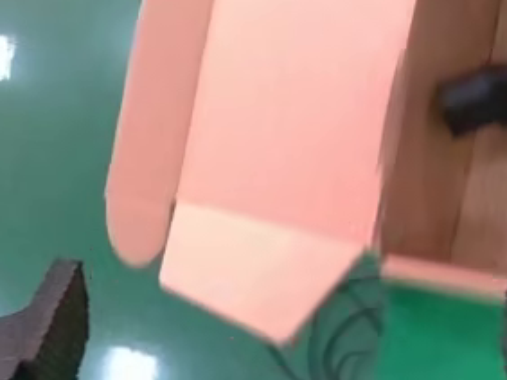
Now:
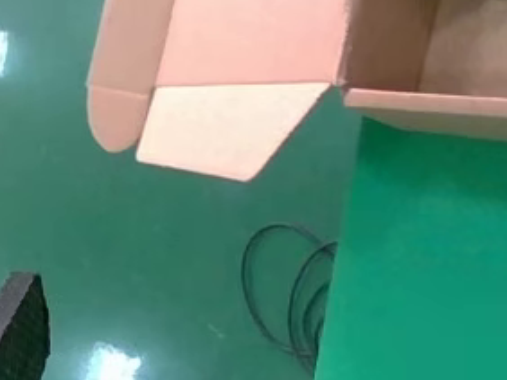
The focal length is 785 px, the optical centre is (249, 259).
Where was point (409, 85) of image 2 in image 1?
[445, 243]
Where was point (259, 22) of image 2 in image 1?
[282, 142]
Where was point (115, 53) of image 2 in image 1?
[131, 162]
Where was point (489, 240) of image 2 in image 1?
out of view
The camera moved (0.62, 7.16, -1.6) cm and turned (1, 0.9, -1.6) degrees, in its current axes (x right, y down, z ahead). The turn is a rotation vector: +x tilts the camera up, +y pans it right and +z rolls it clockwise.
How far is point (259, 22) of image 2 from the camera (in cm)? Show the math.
In image 1: (282, 142)
Lens distortion: small
With the camera's turn undone = (282, 142) rotated by (-1, -0.9, 1.6) degrees = (273, 157)
Parallax in y = 157 - 22 = 135 px
Pixels from centre = 157 - 259 = -102 px
Depth = (focal length × move down - pixels from centre × move ahead) / parallax = (785 × 7.16 - (-102) × (-1.6)) / 135 = (5620.6 - 163.2) / 135 = 5457.4 / 135 = 40.4 cm
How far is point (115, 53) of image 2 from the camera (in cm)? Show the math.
In image 1: (131, 162)
Lens distortion: small
With the camera's turn undone = (131, 162) rotated by (-1, -0.9, 1.6) degrees = (121, 172)
Parallax in y = 172 - 53 = 119 px
Pixels from centre = 172 - 259 = -87 px
Depth = (focal length × move down - pixels from centre × move ahead) / parallax = (785 × 7.16 - (-87) × (-1.6)) / 119 = (5620.6 - 139.2) / 119 = 5481.4 / 119 = 46.1 cm
